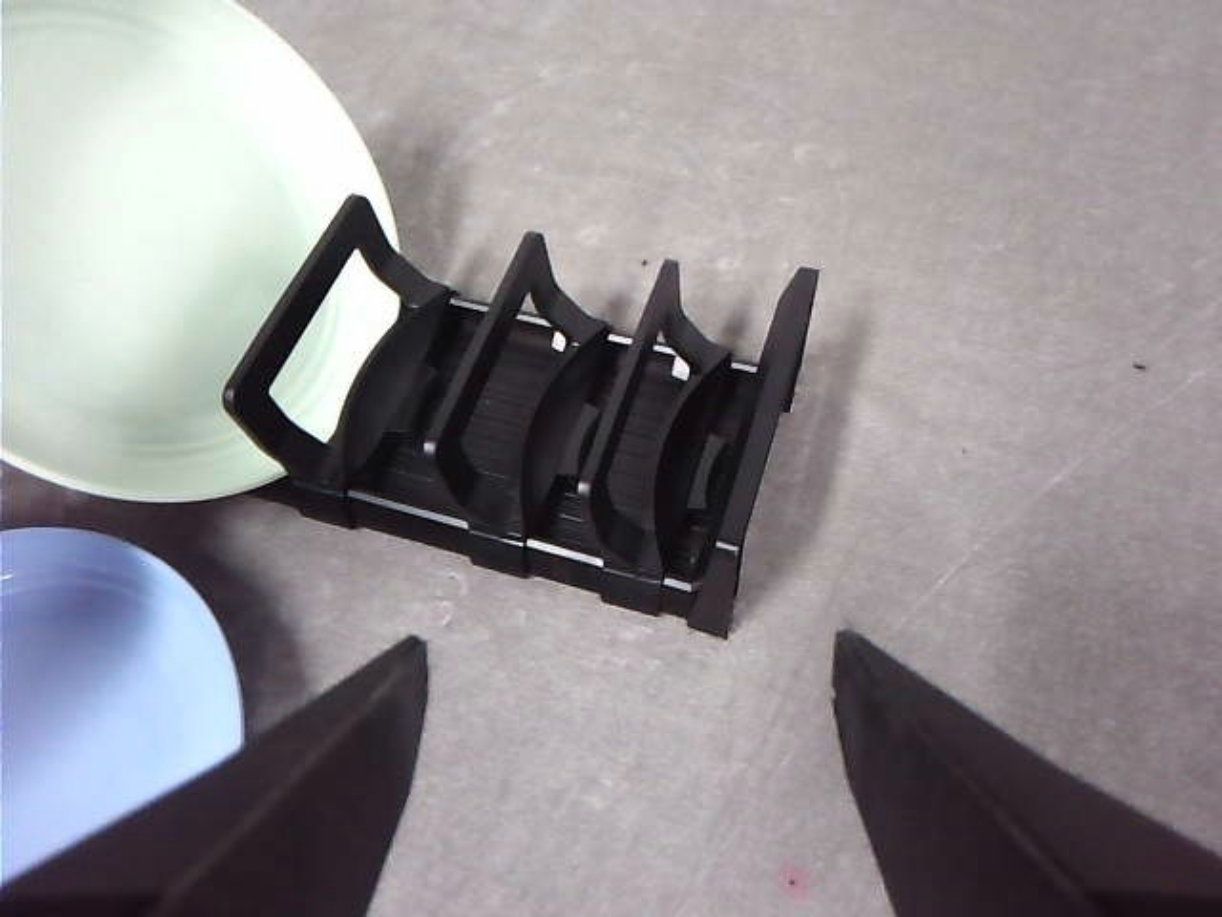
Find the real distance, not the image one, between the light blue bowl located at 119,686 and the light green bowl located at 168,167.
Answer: 20.2 centimeters.
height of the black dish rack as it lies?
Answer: 8.1 centimeters.
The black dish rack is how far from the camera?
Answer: 37.0 centimeters.
